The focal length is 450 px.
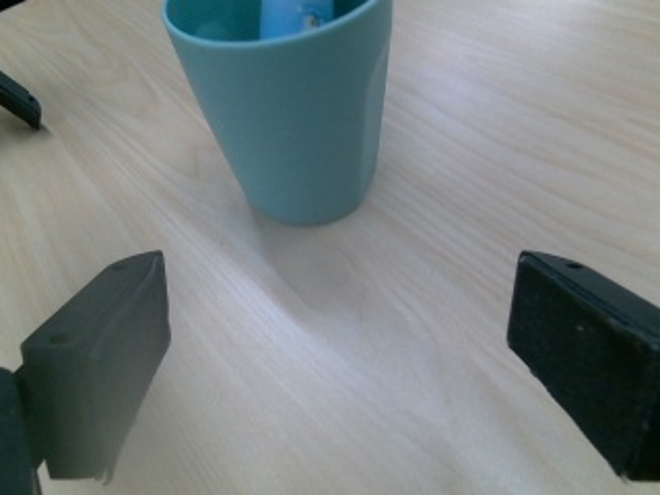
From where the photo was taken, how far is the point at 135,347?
7.5 cm

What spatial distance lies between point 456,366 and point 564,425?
0.039 meters

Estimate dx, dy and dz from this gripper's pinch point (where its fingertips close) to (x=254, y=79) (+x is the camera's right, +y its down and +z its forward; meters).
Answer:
(-0.026, -0.062, 0.034)

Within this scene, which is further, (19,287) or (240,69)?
(19,287)

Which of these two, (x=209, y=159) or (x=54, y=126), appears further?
(x=54, y=126)

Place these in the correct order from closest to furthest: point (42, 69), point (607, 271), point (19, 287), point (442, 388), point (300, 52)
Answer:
point (300, 52) → point (442, 388) → point (607, 271) → point (19, 287) → point (42, 69)

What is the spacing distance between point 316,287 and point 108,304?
0.441 ft

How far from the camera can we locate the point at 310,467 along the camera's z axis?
0.159 m

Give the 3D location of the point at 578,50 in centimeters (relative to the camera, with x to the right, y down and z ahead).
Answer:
(15.2, -12.1, 28.4)

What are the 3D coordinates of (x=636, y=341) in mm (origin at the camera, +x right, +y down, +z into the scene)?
(44, 14, 68)

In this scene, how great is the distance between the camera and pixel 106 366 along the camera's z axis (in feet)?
0.214

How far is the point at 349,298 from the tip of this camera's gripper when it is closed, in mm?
87

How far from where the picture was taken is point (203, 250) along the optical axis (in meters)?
0.221

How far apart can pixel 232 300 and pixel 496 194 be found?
0.448 ft

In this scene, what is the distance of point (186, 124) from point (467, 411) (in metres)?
0.231

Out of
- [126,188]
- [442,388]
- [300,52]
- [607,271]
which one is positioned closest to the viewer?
[300,52]

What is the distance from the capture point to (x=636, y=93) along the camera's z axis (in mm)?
256

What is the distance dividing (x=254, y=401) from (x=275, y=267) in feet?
0.207

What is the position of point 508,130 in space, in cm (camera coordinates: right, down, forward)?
(9.6, -6.3, 24.9)

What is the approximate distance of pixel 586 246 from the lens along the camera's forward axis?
0.202m

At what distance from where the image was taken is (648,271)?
0.192 meters

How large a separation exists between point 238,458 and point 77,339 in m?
0.119

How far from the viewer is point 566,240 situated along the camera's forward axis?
0.205 metres

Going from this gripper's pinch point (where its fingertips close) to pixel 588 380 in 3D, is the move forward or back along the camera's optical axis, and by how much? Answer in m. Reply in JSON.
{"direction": "back", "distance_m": 0.035}

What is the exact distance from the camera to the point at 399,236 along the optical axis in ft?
0.704

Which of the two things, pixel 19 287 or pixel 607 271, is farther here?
pixel 19 287

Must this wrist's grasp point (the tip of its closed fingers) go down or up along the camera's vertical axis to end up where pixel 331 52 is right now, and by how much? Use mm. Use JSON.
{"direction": "up", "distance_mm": 69}
